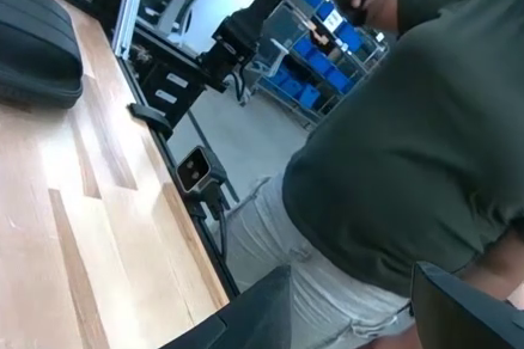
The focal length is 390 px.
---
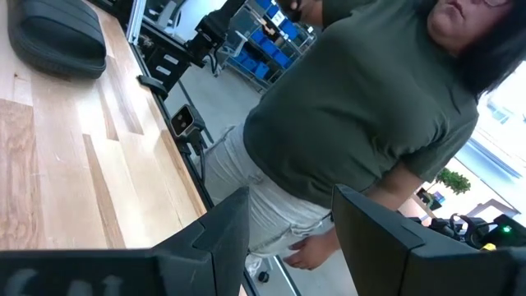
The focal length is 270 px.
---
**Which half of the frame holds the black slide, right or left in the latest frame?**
left

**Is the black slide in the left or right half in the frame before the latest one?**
left

